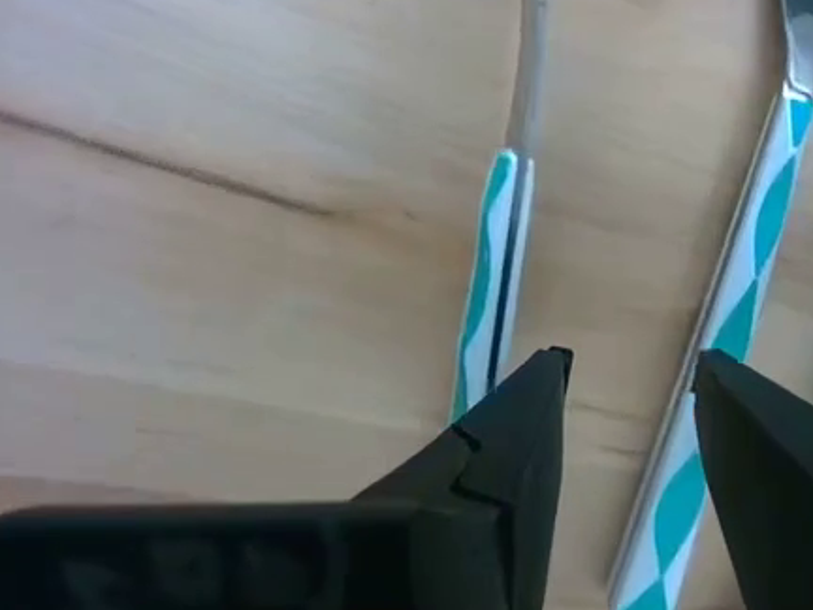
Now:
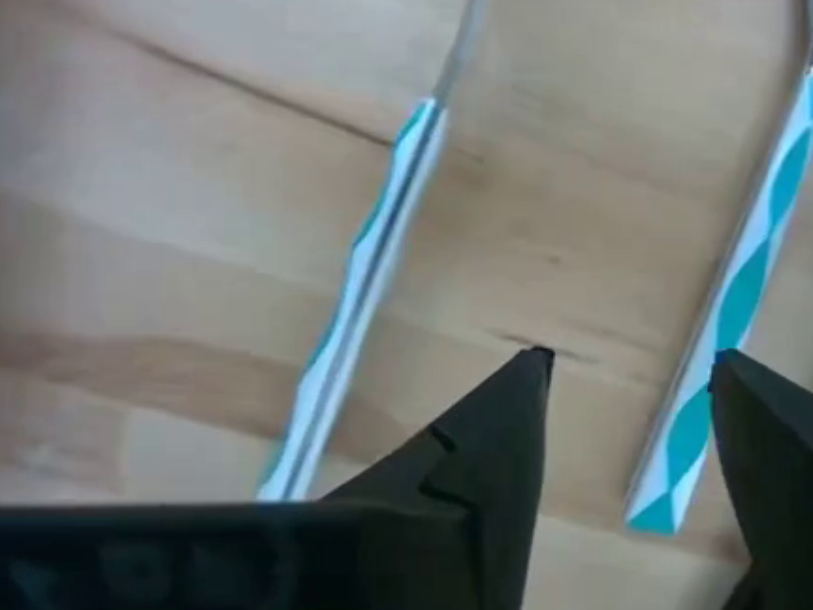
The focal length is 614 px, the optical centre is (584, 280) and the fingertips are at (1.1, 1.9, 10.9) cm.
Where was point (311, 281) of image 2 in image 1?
[218, 386]
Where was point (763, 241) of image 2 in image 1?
[751, 282]
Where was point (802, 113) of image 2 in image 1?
[783, 140]
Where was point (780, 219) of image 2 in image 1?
[766, 256]
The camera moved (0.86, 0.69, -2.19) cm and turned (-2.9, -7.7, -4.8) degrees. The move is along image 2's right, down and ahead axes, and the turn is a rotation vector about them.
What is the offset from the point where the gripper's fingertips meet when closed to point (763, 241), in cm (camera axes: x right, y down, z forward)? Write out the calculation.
Same point in image 1: (751, 282)
Lens distortion: small
Corrected for the turn = (751, 282) rotated by (2.9, 7.7, 4.8) degrees = (844, 268)
Parallax in x = 844 - 763 = 81 px
Pixels from centre = 844 - 584 = 260 px
Depth = (focal length * move right - pixels from centre * move ahead) / parallax = (614 * 0.86 - 260 * (-2.19)) / 81 = (528.04 - (-569.4)) / 81 = 1097.44 / 81 = 13.5 cm
Right of the camera = (x - centre x) * depth / focal length = (763 - 584) * 13.5 / 614 = 3.9 cm
Down from the camera = (y - centre y) * depth / focal length = (241 - 280) * 13.5 / 614 = -0.9 cm
From the fingertips = (right, down, depth) - fingertips = (3.9, -0.9, 13.5) - (1.1, 1.9, 10.9) = (2.8, -2.8, 2.6) cm
Between the fingers? no
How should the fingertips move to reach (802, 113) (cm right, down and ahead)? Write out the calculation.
Same point in image 1: (783, 140)
Lens distortion: small
Corrected for the turn = (783, 140) rotated by (2.9, 7.7, 4.8) degrees = (896, 120)
Parallax in x = 896 - 802 = 94 px
Pixels from centre = 896 - 584 = 312 px
Depth = (focal length * move right - pixels from centre * move ahead) / parallax = (614 * 0.86 - 312 * (-2.19)) / 94 = (528.04 - (-683.28)) / 94 = 1211.32 / 94 = 12.9 cm
Right of the camera = (x - centre x) * depth / focal length = (802 - 584) * 12.9 / 614 = 4.6 cm
Down from the camera = (y - centre y) * depth / focal length = (113 - 280) * 12.9 / 614 = -3.5 cm
From the fingertips = (right, down, depth) - fingertips = (4.6, -3.5, 12.9) - (1.1, 1.9, 10.9) = (3.5, -5.4, 2.0) cm
Between the fingers? no
